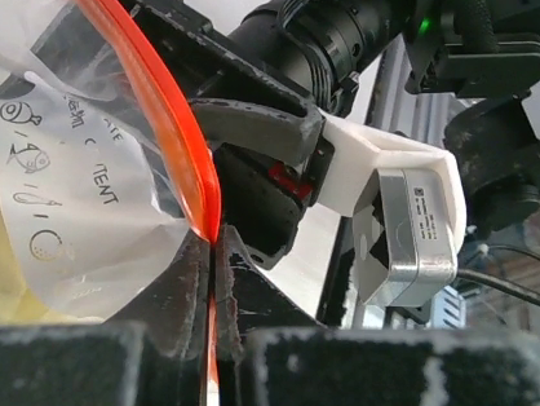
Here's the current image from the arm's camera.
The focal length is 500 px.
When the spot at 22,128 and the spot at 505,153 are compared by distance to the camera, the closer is the spot at 22,128.
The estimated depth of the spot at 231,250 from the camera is 120 millimetres.
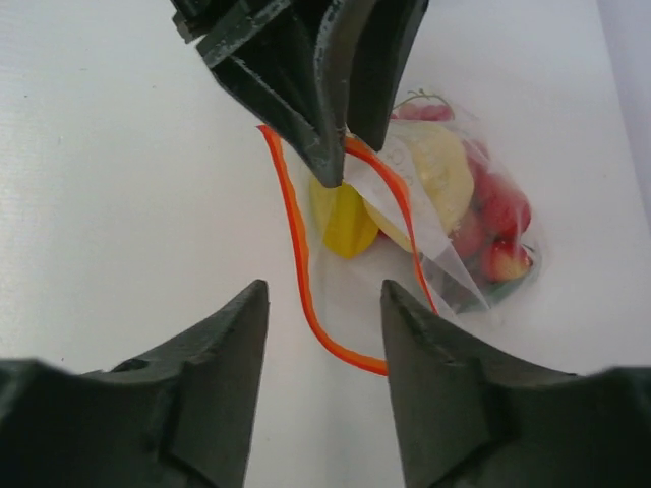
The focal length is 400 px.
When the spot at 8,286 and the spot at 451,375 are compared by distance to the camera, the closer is the spot at 451,375.
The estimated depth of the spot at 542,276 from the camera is 422 millimetres.
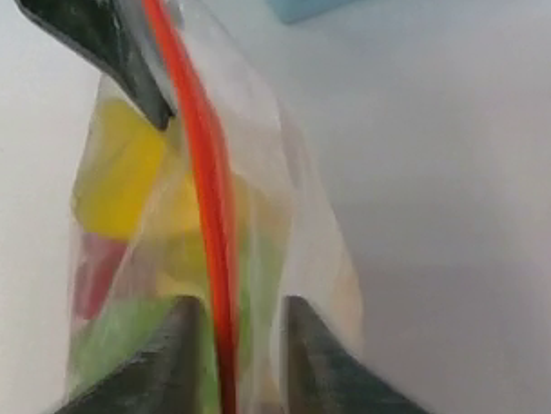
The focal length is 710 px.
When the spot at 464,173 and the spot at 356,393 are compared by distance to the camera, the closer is the spot at 356,393.
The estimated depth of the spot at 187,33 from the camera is 190 millimetres.
